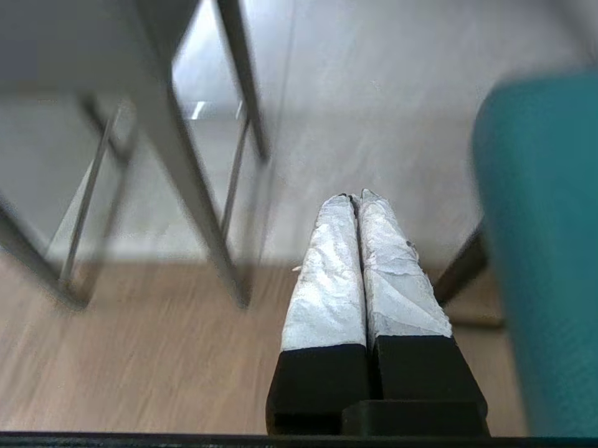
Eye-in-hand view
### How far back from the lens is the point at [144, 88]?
408 millimeters

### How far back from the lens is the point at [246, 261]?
910 millimeters

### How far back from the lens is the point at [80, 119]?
1053 millimeters

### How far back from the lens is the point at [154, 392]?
759 millimeters

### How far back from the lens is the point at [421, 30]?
1405 millimeters

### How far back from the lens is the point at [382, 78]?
1262 millimeters

